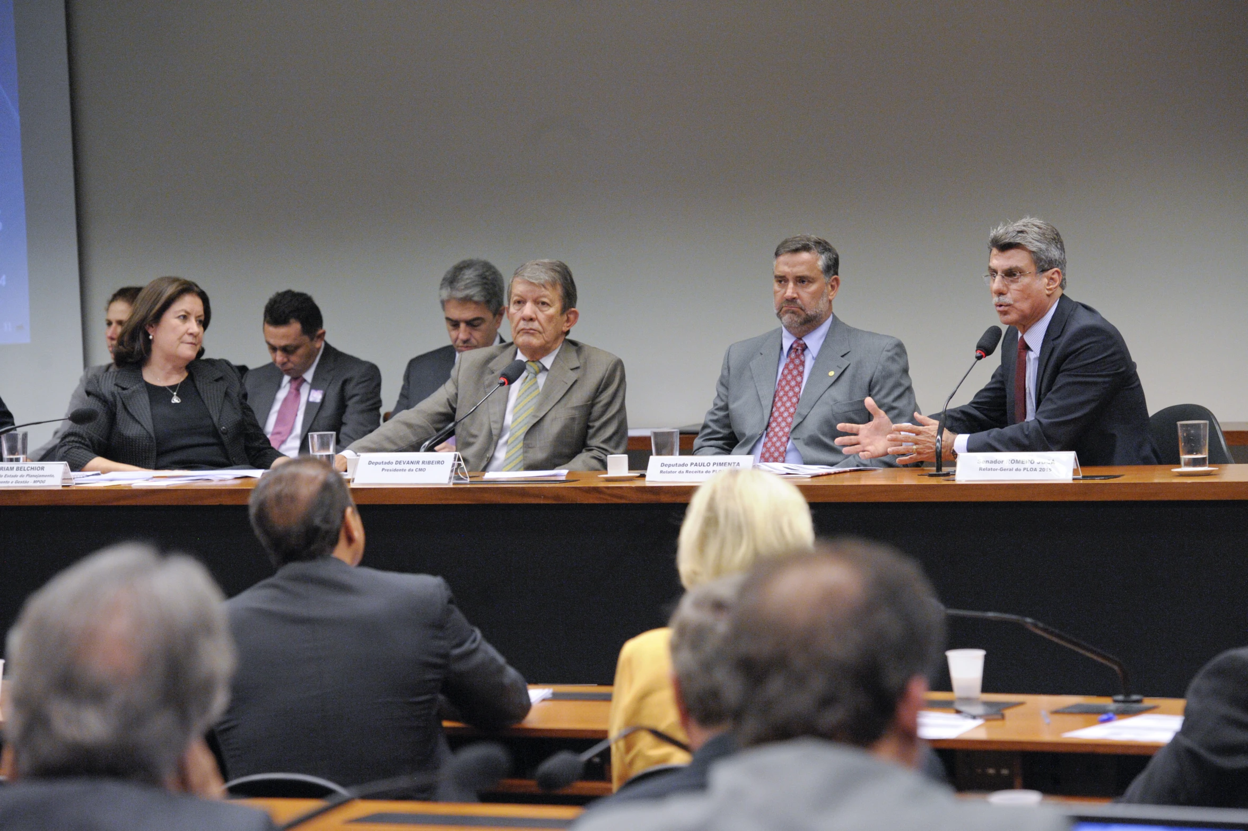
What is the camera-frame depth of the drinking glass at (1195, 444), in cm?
597.3
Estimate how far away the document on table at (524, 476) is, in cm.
682.4
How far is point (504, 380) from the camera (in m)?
7.062
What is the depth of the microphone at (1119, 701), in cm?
396.7
